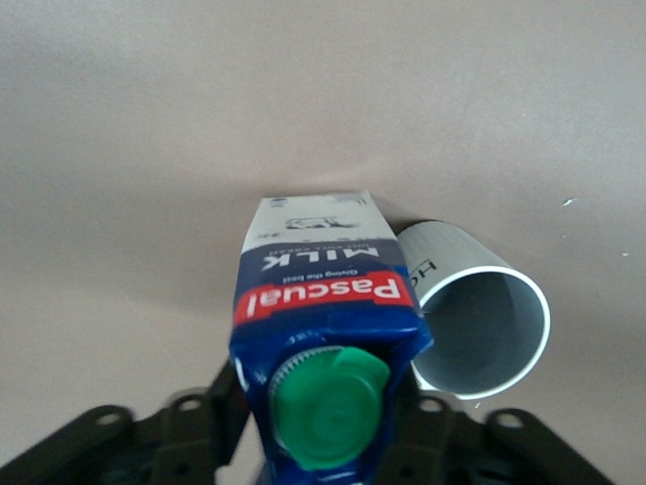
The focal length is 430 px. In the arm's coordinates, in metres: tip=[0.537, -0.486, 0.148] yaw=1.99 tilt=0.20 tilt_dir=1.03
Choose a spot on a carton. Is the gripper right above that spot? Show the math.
Carton: at (322, 296)
Going straight down, the gripper lands at: (320, 385)
Offset right in the image ≈ 0.001 m
Offset up in the image ≈ 0.042 m
Image right, in the arm's axes = (cos(yaw), sin(yaw)) = (cos(1.99), sin(1.99)) = (-0.407, 0.913)
Image up, in the arm's axes = (-sin(yaw), cos(yaw)) = (-0.913, -0.407)
Move = offset right × image right + offset up × image up = 0.001 × (-0.407, 0.913) + 0.042 × (-0.913, -0.407) = (-0.039, -0.016) m
New position = tip + move = (0.537, -0.486) + (-0.039, -0.016) = (0.498, -0.502) m
Distance to move = √((-0.039)² + (-0.016)²) = 0.042 m
Lined up (within 0.02 m)? 0.042 ≥ 0.02, so no
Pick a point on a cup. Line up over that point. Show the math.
Cup: at (480, 329)
Going straight down, the gripper lands at: (320, 385)
Offset right in the image ≈ 0.105 m
Offset up in the image ≈ -0.036 m, ignoring height (the point only appears above the landing spot because of the viewpoint)
Image right, in the arm's axes = (cos(yaw), sin(yaw)) = (cos(1.99), sin(1.99)) = (-0.407, 0.913)
Image up, in the arm's axes = (-sin(yaw), cos(yaw)) = (-0.913, -0.407)
Move = offset right × image right + offset up × image up = 0.105 × (-0.407, 0.913) + (-0.036) × (-0.913, -0.407) = (-0.010, 0.111) m
New position = tip + move = (0.537, -0.486) + (-0.010, 0.111) = (0.527, -0.375) m
Distance to move = √((-0.010)² + 0.111²) = 0.111 m
Lined up before moving (within 0.02 m)? 0.111 ≥ 0.02, so no
